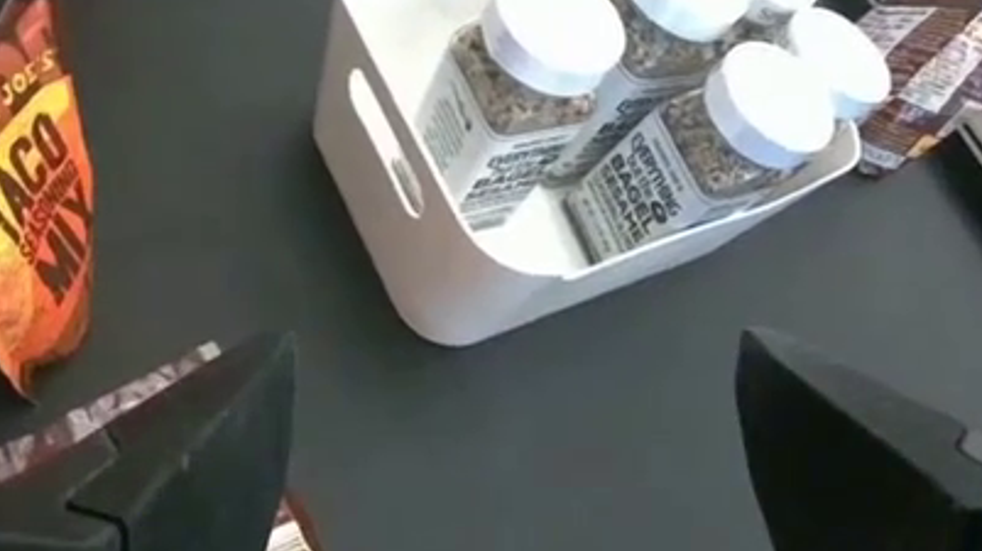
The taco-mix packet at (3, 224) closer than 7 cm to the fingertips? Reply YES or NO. NO
